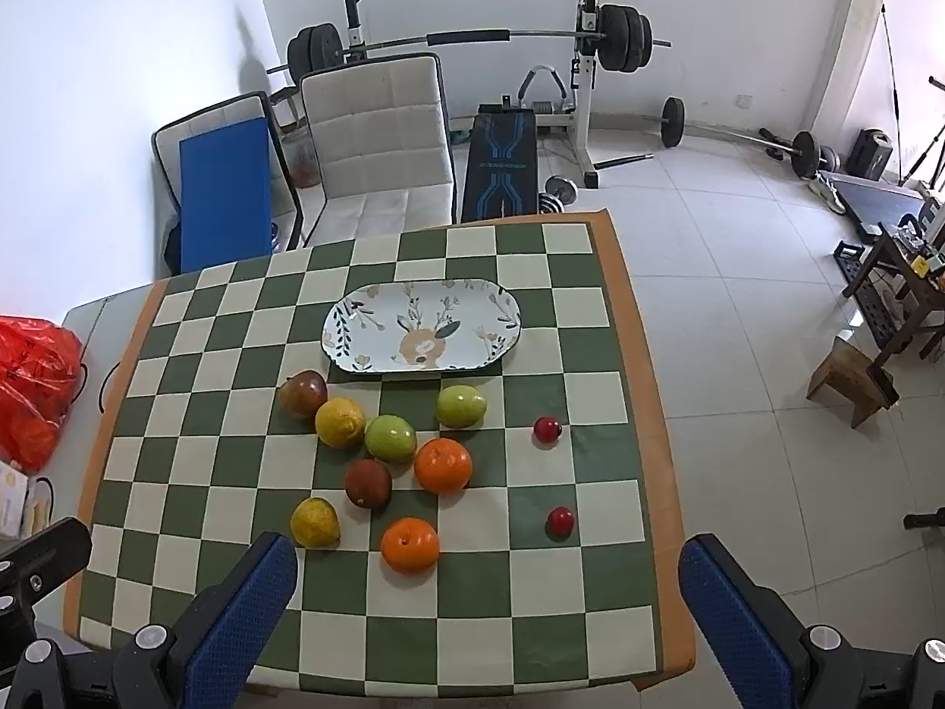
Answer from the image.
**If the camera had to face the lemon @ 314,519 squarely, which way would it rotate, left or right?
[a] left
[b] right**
[a] left

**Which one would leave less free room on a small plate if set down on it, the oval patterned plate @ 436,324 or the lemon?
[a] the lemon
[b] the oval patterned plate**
[b] the oval patterned plate

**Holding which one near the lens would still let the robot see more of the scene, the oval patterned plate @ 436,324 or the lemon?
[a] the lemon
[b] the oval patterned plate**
[a] the lemon

